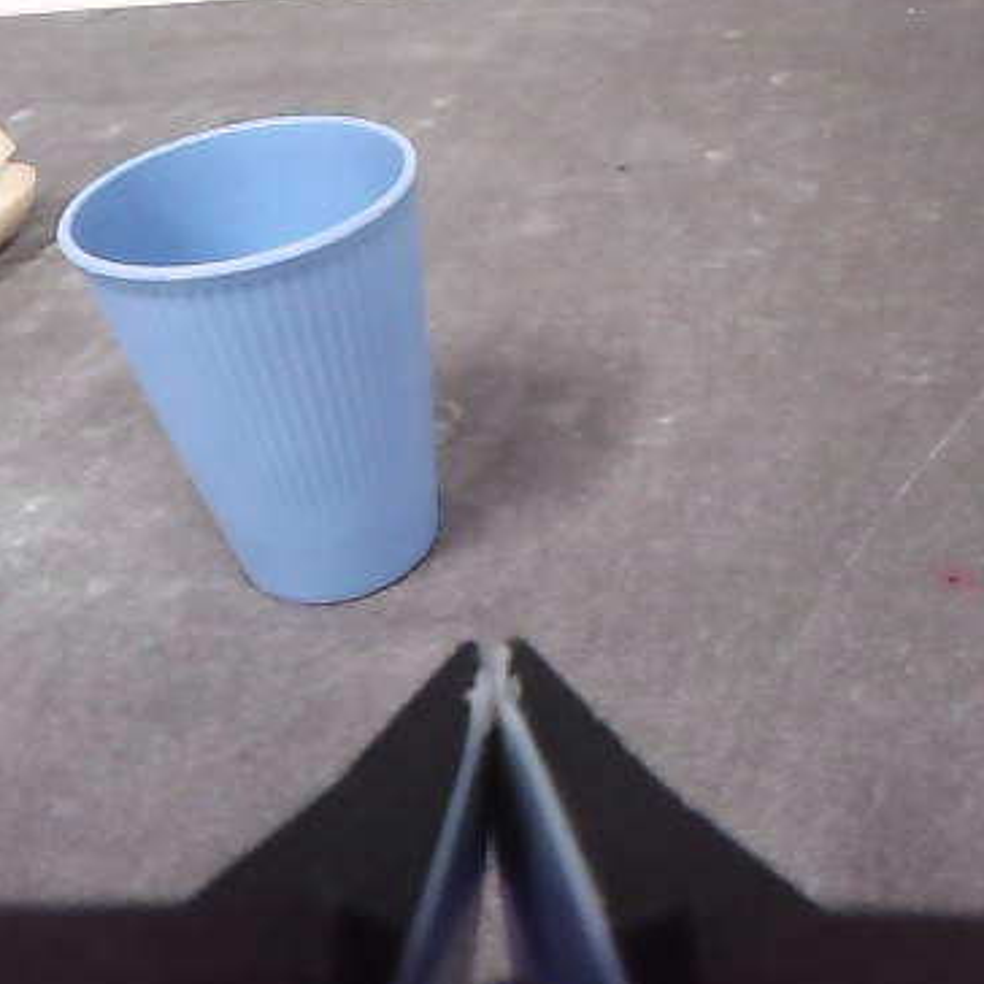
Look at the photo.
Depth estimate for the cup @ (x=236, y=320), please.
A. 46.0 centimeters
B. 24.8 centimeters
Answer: B. 24.8 centimeters
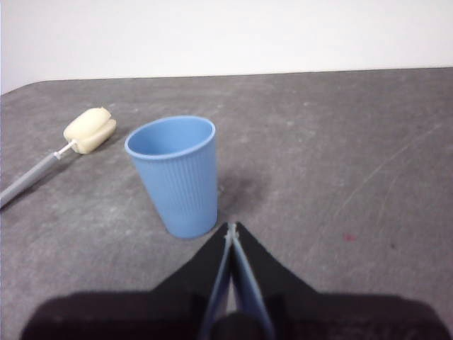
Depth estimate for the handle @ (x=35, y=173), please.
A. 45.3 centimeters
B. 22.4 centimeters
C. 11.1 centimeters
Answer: A. 45.3 centimeters
